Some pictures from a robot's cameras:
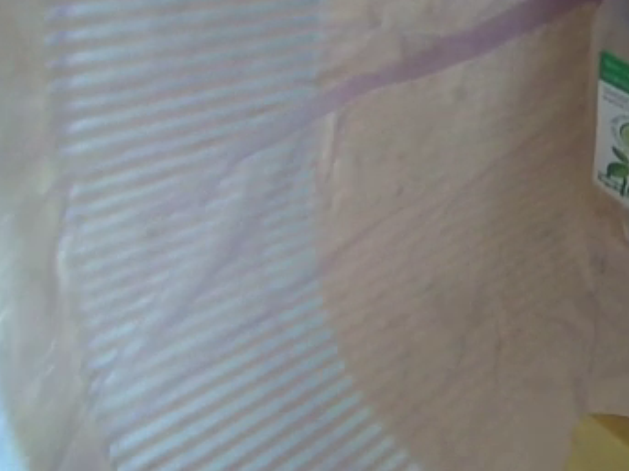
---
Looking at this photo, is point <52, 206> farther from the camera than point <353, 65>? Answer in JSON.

{"estimate": false}

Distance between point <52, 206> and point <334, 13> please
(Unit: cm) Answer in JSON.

{"estimate_cm": 9.5}

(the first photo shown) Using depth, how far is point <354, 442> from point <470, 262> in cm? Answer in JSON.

{"estimate_cm": 9.4}

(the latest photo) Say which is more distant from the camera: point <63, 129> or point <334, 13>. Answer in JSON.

{"estimate": "point <334, 13>"}

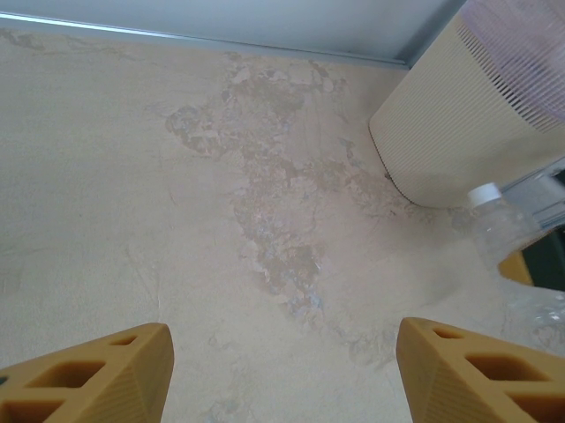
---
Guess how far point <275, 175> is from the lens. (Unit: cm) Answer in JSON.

{"estimate_cm": 45.3}

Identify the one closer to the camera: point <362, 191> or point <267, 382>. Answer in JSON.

{"estimate": "point <267, 382>"}

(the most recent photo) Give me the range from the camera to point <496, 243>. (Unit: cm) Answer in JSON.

{"estimate_cm": 39.4}

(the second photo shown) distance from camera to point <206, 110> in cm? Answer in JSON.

{"estimate_cm": 45.4}

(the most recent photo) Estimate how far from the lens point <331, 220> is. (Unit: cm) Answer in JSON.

{"estimate_cm": 45.7}

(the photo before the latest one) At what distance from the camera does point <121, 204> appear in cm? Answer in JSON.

{"estimate_cm": 17.8}

